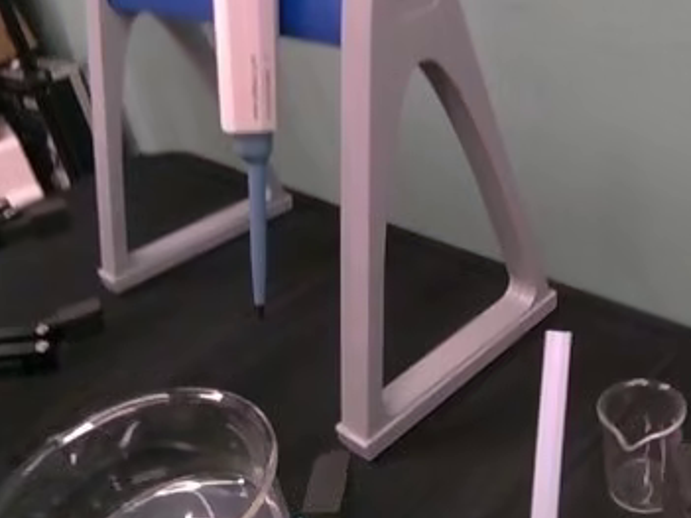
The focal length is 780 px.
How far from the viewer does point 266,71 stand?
0.390 meters

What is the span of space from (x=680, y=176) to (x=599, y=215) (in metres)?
0.120

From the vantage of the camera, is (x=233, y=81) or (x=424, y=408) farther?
(x=424, y=408)

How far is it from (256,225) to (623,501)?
0.231 metres

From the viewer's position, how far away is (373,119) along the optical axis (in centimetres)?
35.2

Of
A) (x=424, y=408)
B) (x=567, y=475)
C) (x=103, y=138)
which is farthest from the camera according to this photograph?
(x=103, y=138)

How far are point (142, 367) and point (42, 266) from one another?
20.3 cm

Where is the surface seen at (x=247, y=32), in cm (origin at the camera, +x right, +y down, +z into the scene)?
(-4.7, -11.0, 38.0)

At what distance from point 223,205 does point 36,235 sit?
28.7 cm

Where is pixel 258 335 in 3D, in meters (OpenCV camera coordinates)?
(-0.056, 0.050, 0.536)

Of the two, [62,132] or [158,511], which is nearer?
[158,511]

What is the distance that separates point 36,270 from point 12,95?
3.868ft

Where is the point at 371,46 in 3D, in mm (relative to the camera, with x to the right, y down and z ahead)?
(11, -94, 338)

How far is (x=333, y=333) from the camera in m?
0.520

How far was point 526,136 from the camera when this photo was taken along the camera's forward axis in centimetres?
83.1

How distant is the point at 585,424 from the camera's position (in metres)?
0.405

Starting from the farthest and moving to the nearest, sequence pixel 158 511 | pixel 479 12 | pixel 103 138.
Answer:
1. pixel 479 12
2. pixel 103 138
3. pixel 158 511

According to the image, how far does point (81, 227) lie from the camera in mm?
734

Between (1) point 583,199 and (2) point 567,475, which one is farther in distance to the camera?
(1) point 583,199

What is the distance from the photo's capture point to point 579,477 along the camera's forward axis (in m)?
0.379

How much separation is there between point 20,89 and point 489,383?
58.86 inches

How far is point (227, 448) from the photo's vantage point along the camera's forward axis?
309mm

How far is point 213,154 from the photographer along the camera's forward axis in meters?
1.474
